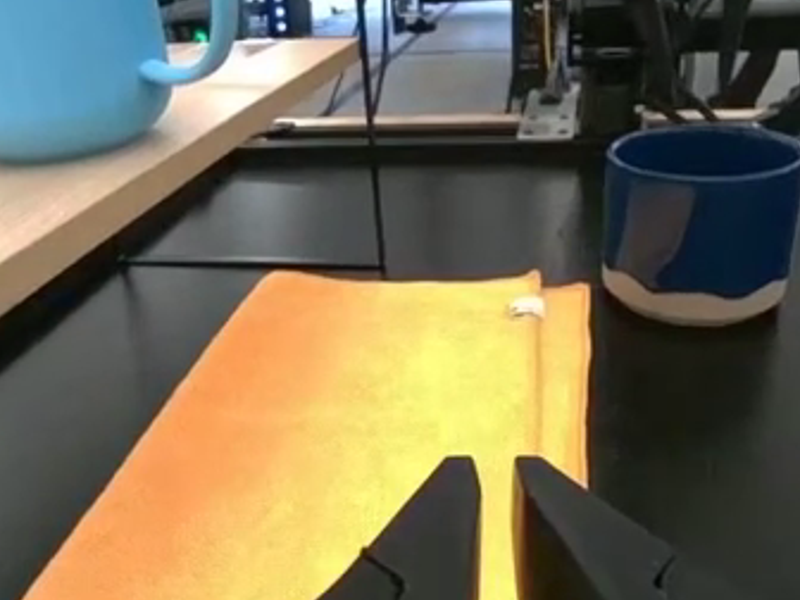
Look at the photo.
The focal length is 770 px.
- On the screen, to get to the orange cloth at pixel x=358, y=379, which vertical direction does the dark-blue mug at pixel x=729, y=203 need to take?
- down
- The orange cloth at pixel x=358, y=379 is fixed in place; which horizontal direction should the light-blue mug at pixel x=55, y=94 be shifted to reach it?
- right
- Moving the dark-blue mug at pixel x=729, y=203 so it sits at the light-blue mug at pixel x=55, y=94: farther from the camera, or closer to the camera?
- closer
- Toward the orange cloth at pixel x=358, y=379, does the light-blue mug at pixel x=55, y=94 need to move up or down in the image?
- down
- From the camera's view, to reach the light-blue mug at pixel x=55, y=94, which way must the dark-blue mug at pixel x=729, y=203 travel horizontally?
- left
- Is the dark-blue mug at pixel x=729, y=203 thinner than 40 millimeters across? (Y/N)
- N
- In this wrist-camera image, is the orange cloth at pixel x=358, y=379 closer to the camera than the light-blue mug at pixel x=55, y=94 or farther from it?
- farther
